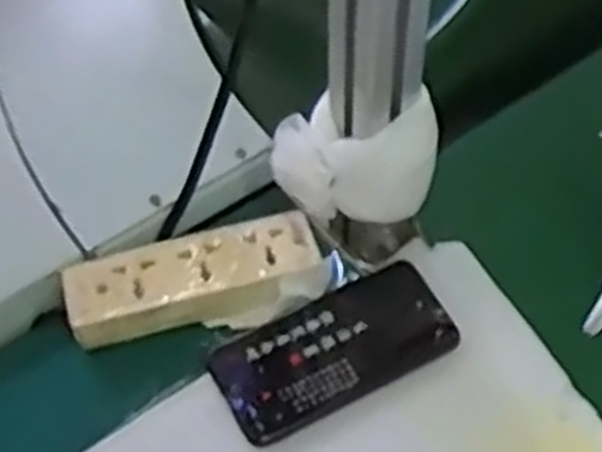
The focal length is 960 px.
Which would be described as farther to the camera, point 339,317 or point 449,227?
point 449,227

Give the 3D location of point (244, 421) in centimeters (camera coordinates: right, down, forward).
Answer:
(-3.6, 12.4, 60.5)

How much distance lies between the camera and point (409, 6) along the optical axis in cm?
50.6

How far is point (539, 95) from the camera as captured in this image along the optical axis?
830 mm

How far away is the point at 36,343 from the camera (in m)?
0.668

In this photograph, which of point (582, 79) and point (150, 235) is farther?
point (582, 79)

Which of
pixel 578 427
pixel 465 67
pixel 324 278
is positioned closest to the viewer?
pixel 578 427

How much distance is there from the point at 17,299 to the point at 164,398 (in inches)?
4.77

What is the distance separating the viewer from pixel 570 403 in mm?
604

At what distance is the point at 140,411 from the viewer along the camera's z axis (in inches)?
24.71

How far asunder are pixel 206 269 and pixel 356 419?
0.477ft

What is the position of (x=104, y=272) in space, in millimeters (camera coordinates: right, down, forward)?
(-132, 32, 660)

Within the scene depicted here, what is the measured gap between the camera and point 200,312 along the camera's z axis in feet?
2.149

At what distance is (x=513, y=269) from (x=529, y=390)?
0.609ft

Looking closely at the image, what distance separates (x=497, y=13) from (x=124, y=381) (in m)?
0.455

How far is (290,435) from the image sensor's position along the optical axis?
1.977 ft

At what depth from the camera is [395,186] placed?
0.608 meters

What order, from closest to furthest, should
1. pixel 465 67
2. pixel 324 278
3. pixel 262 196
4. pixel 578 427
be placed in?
pixel 578 427
pixel 324 278
pixel 262 196
pixel 465 67

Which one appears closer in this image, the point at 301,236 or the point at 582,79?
the point at 301,236

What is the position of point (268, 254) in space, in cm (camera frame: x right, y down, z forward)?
(-2.2, 2.0, 66.3)

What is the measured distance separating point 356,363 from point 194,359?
4.20 inches

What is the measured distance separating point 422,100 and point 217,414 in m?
0.235

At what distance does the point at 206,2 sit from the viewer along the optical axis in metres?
0.915
